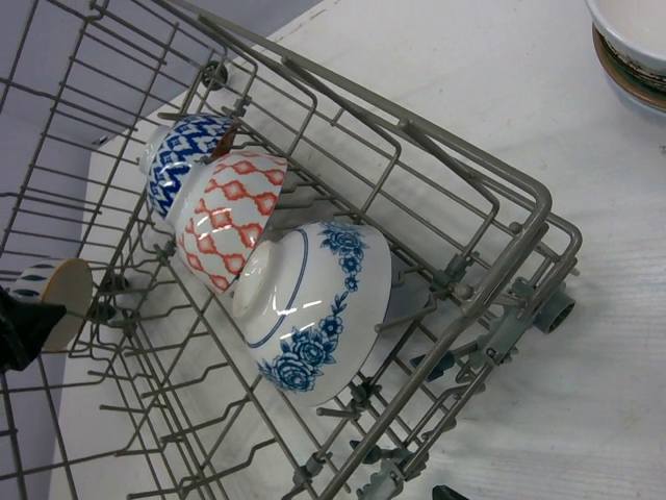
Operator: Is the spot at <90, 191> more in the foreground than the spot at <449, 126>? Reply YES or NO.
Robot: NO.
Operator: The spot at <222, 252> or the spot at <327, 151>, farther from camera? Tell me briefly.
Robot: Looks like the spot at <327, 151>.
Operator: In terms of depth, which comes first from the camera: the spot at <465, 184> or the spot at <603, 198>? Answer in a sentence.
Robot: I'd say the spot at <603, 198>.
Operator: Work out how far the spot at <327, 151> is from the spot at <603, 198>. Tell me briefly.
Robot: ~21.0 centimetres
